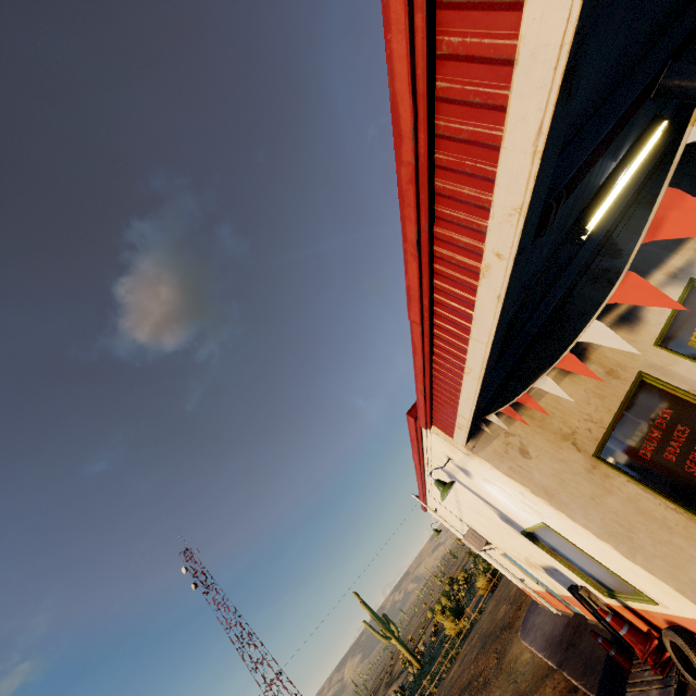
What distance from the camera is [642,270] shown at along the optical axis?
6535mm

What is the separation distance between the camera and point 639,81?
3.10 m

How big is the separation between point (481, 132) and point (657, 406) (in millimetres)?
5731

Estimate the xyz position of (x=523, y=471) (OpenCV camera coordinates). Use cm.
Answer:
(259, 182, 514)

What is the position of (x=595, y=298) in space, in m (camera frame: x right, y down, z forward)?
(4.56, -0.91, 6.41)

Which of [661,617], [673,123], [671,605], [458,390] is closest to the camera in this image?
[458,390]

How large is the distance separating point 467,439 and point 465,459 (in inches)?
32.9

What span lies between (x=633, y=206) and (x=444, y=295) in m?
7.36

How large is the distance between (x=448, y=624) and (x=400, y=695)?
14847mm

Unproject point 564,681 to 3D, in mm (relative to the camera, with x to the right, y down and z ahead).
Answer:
(5012, 7700, 8039)

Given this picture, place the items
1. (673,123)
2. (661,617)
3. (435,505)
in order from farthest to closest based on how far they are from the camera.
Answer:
(435,505) → (673,123) → (661,617)

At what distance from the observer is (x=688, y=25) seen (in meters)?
3.43

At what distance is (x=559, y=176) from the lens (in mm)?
2650

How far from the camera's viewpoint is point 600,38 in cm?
228

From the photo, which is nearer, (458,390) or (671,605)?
(458,390)

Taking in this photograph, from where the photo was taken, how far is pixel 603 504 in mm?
4738

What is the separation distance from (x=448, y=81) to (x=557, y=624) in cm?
1390

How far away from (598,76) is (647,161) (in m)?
7.31

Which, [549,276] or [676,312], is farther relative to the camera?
[676,312]

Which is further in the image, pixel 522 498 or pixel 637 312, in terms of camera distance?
pixel 637 312

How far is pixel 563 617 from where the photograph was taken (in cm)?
1010

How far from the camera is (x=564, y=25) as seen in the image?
125 centimetres

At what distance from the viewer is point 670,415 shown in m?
5.19
